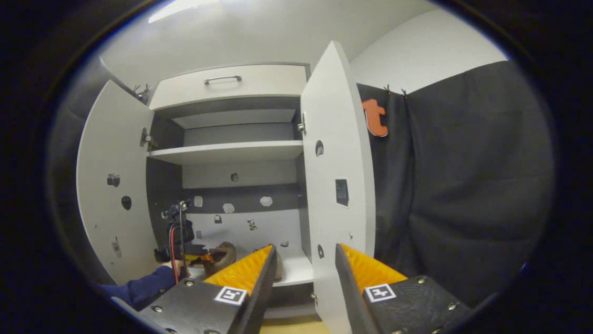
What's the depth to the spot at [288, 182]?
Approximately 67.9 cm.

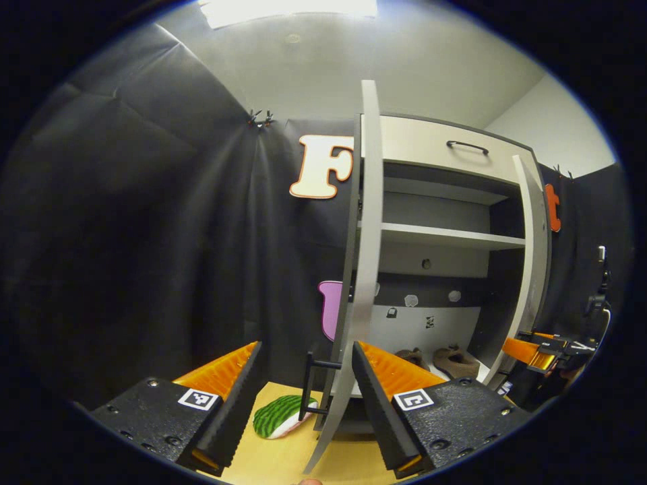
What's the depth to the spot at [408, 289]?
Approximately 62.2 cm.

